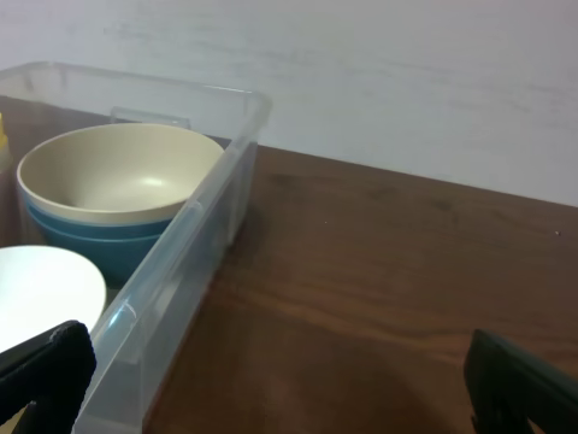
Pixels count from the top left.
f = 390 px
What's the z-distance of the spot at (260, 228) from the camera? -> 17.4 in
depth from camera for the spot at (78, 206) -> 14.3 in
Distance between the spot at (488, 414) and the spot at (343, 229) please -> 14.8 in
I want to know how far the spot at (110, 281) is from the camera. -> 11.9 in
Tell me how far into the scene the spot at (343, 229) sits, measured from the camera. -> 18.0 in
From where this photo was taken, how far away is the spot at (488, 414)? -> 3.3 in
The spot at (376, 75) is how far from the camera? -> 21.4 in
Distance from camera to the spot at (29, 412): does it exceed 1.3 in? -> yes
